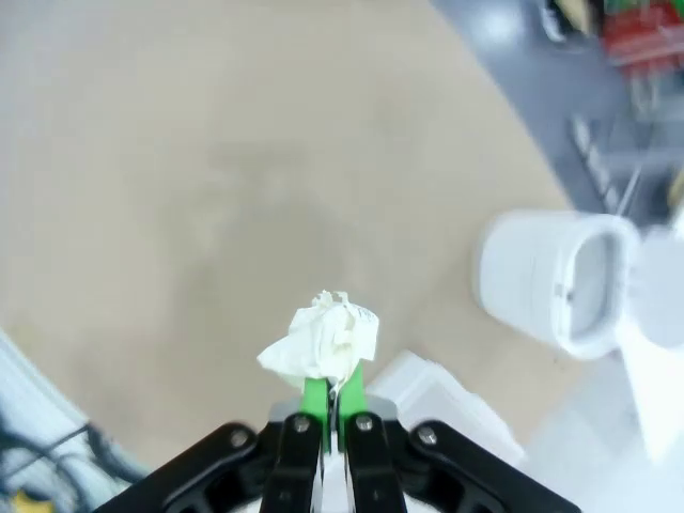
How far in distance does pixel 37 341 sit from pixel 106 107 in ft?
0.834

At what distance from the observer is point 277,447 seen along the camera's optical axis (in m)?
0.093

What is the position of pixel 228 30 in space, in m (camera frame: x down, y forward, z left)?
(-0.229, 0.318, 0.111)

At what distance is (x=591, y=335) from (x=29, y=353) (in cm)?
60.2

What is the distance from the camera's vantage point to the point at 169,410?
1.203ft

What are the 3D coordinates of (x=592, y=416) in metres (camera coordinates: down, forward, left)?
(0.625, 1.292, -1.038)

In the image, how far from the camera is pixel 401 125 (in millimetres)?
375

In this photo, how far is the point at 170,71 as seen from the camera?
1.026 feet

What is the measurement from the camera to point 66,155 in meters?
0.301

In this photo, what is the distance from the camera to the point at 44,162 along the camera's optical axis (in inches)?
11.61

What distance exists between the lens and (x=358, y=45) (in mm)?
350

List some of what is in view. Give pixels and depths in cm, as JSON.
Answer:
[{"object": "crumpled white paper ball", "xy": [326, 340], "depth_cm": 12.1}, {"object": "round white bin", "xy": [550, 283], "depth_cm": 30.3}]

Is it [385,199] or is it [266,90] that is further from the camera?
[385,199]

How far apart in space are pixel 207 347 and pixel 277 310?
0.081 m

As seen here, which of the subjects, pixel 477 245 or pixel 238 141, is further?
pixel 477 245

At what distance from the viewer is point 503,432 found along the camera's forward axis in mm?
391

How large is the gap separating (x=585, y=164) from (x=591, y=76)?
45.7cm

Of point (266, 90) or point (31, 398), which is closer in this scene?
point (266, 90)
